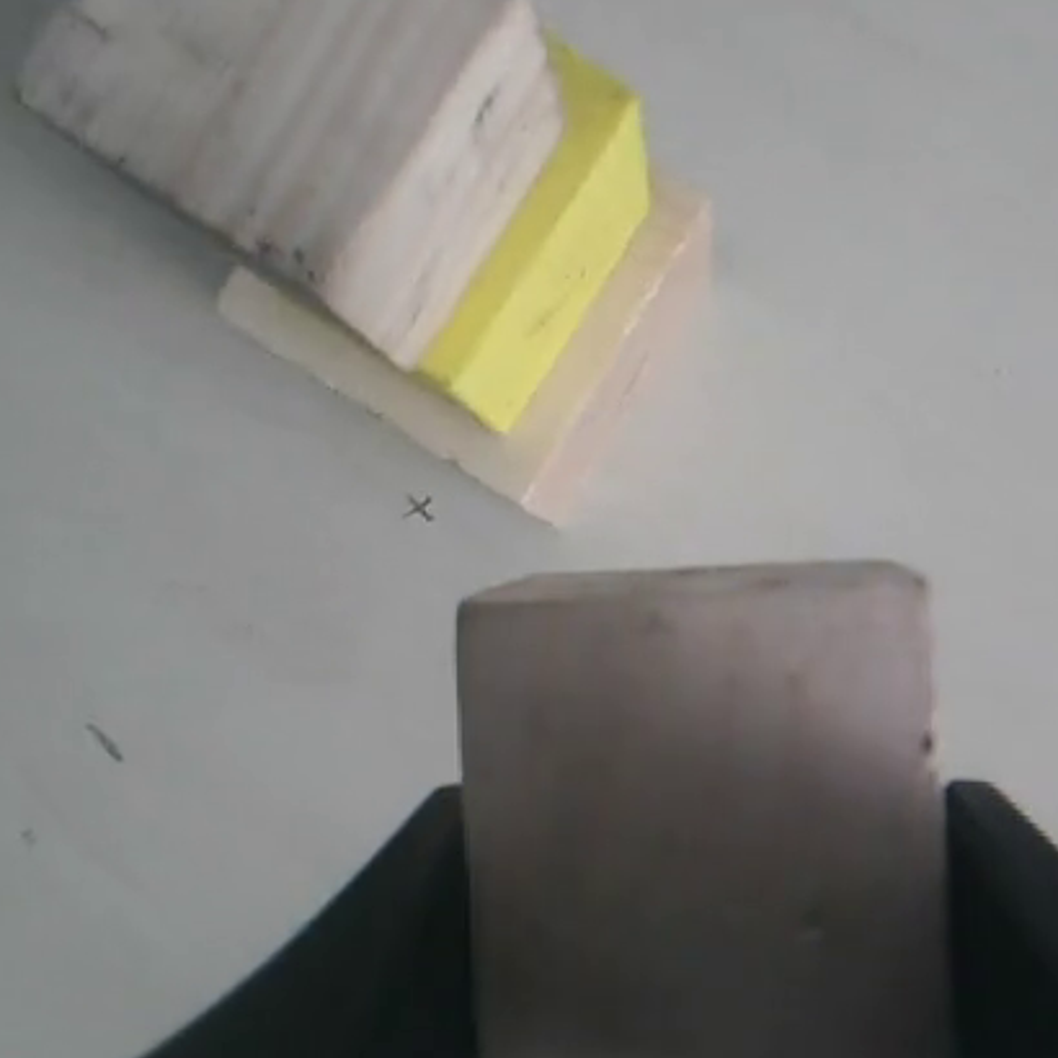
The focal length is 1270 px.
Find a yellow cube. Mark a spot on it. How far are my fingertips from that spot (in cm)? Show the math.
Where the fingertips would meet: at (714, 883), depth ≈ 12.0 cm
Yellow cube: at (566, 238), depth ≈ 23.1 cm
Ahead = object depth - fingertip depth = 23.1 - 12.0 = 11.1 cm
Right of the fingertips ≈ -2.5 cm
Down from the fingertips ≈ -8.6 cm
Straight-line distance = √(ahead² + right² + down²) = √(11.1² + (-2.5)² + (-8.6)²) = 14.3 cm
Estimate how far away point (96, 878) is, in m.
0.354
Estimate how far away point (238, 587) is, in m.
0.358
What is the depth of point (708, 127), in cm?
36.2
